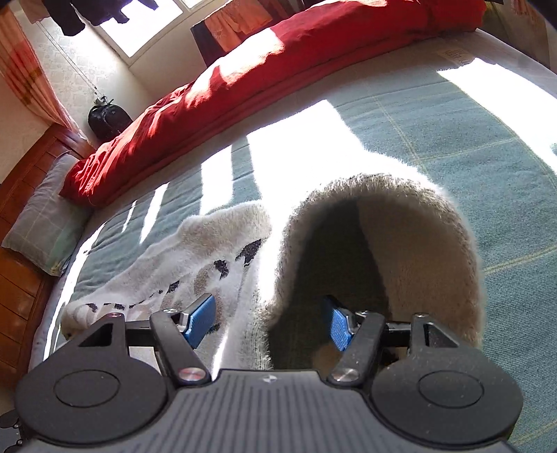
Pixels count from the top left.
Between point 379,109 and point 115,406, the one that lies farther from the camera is point 379,109.
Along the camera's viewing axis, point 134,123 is 107 cm out.
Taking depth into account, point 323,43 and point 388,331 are 62 cm apart.
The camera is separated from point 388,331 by 8 cm.
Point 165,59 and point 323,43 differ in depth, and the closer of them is point 323,43.
